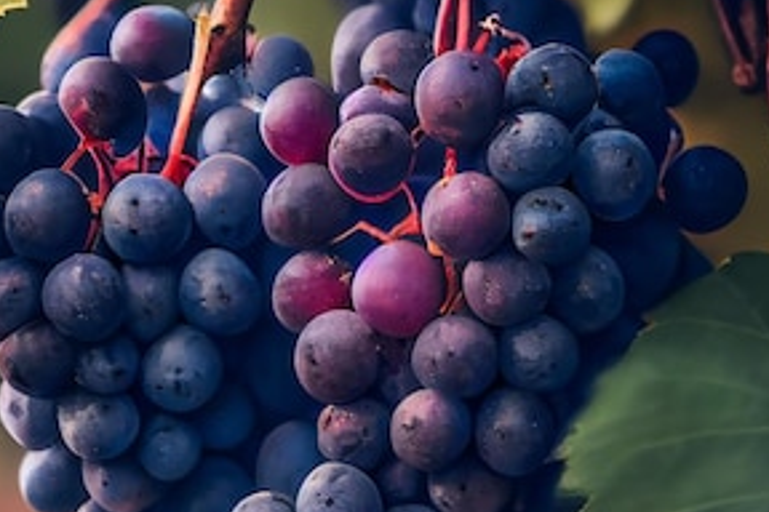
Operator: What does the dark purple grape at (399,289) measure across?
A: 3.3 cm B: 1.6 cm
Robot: B
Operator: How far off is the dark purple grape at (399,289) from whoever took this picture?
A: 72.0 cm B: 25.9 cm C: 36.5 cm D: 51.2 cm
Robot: C
